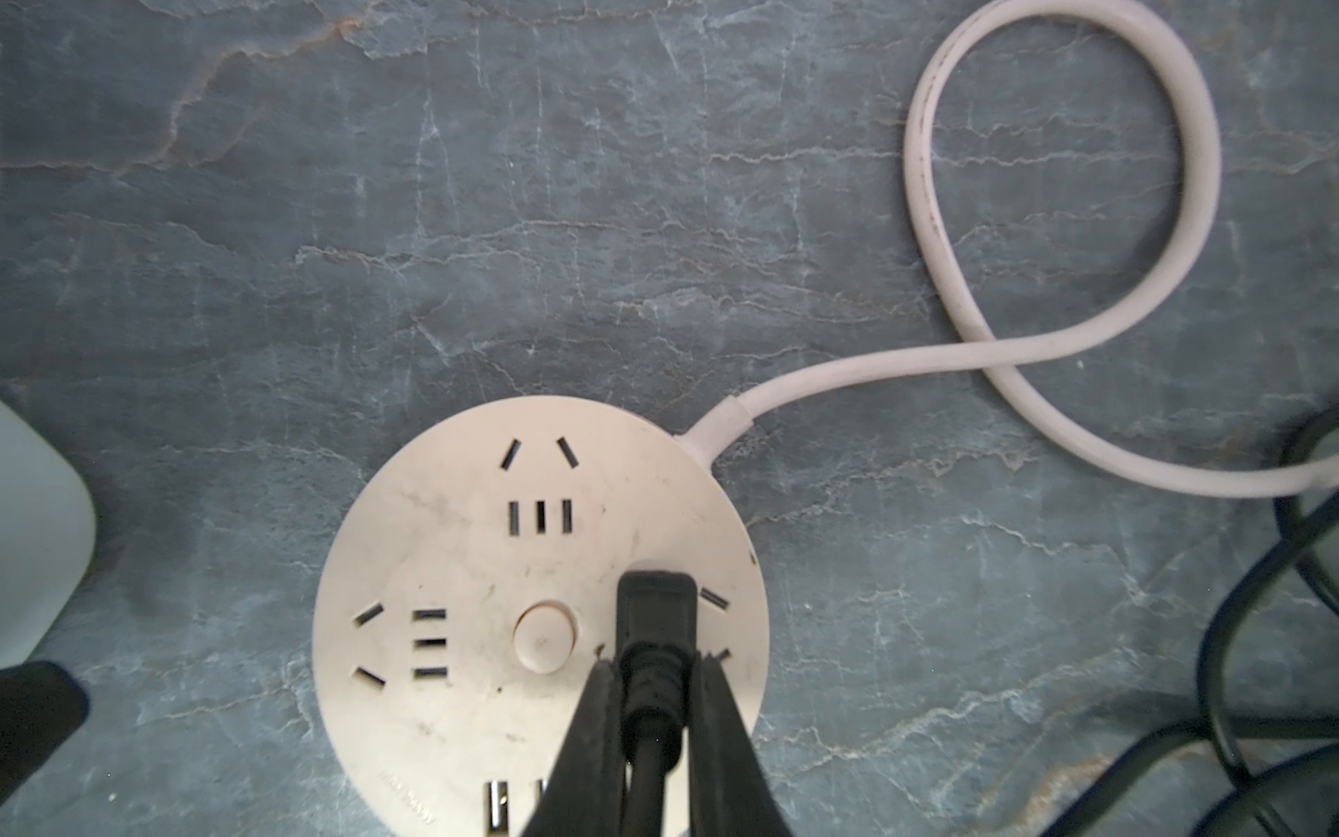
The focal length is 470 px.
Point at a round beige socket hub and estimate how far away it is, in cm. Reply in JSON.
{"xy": [541, 495], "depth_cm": 11.2}
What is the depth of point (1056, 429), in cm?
13.9
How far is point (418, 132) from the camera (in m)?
0.143
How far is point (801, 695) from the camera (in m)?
0.141
